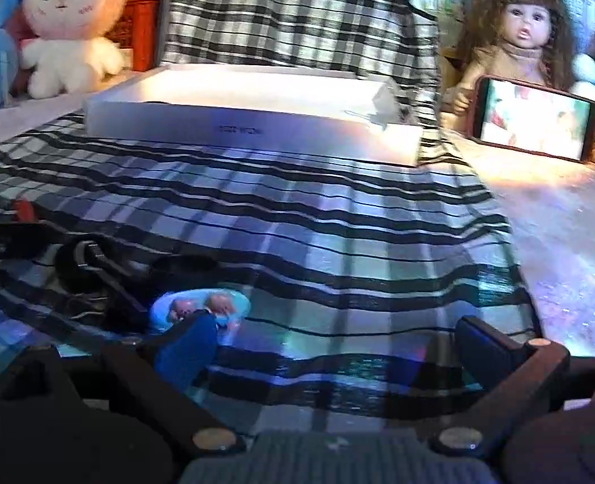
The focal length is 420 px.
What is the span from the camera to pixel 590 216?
11.11 inches

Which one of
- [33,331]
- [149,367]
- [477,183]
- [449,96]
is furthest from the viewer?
[449,96]

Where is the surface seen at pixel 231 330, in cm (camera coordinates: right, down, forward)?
(-2.7, 3.7, 17.1)

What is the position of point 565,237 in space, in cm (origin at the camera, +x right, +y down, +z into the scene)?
(18.5, 0.0, 25.2)

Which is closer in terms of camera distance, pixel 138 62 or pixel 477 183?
pixel 477 183

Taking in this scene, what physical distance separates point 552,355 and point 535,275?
0.521 feet

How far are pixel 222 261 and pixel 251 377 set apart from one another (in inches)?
2.84

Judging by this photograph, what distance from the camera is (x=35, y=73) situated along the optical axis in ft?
1.664

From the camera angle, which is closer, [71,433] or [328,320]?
[71,433]

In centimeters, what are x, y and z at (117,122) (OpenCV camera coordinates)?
(-16.2, -10.3, 34.2)

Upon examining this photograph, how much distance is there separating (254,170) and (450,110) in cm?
30.8

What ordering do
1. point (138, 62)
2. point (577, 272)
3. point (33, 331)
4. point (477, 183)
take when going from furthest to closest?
point (138, 62) > point (477, 183) > point (577, 272) > point (33, 331)

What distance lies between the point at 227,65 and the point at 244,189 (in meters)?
0.317

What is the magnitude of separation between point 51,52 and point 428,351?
25.02 inches

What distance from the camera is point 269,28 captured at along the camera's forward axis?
52.3cm

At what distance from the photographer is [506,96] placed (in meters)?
0.411

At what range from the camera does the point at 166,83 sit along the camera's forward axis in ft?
1.652

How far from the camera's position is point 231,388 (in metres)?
0.145

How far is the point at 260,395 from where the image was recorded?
143 millimetres

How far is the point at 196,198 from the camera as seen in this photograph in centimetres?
25.9

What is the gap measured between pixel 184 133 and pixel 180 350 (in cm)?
27.2

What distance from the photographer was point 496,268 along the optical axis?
0.197 metres

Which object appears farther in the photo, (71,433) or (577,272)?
(577,272)
